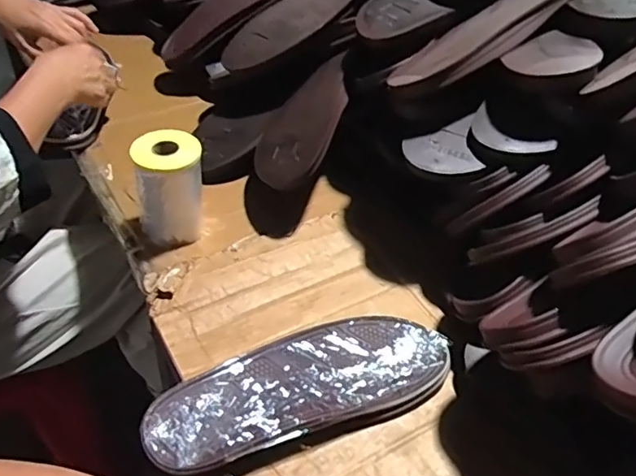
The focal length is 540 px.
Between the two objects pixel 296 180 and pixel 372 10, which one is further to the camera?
pixel 372 10

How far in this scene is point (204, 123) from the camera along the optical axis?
0.725 m

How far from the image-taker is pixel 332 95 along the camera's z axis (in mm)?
614

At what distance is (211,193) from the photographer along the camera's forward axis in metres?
0.660

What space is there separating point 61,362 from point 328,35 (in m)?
0.615

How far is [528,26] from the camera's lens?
21.42 inches

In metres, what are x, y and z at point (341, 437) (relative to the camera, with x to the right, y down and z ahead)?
(0.020, 0.169, 0.450)

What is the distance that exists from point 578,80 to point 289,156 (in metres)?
0.279

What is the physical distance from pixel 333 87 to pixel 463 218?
0.726 feet

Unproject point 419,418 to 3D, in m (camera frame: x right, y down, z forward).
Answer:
(0.088, 0.159, 0.471)

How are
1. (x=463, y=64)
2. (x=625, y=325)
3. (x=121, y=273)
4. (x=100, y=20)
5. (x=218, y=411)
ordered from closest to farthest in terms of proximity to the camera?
(x=625, y=325), (x=218, y=411), (x=463, y=64), (x=121, y=273), (x=100, y=20)

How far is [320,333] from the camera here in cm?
51.3

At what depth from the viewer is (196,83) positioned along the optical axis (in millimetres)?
799

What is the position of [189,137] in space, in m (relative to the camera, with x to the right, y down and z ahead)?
(-0.130, -0.102, 0.546)

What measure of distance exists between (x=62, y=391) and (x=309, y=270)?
20.16 inches

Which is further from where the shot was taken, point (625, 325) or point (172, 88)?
point (172, 88)

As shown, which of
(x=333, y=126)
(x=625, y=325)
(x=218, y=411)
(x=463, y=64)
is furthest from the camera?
(x=333, y=126)

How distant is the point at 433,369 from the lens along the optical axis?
48.6 centimetres

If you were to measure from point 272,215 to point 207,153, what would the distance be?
12.4cm

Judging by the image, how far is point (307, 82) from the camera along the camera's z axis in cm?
69.5

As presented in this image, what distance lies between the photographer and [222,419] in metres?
0.420

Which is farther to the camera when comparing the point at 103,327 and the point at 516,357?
the point at 103,327

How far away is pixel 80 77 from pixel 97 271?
0.263m
